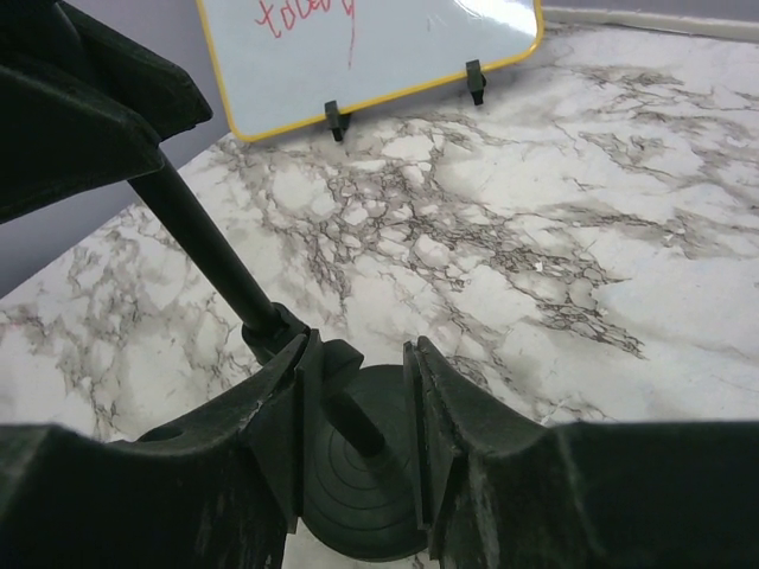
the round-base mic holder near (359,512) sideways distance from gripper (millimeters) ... left 7
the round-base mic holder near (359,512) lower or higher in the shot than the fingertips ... lower
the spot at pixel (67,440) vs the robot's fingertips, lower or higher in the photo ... lower
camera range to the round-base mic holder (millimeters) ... 253
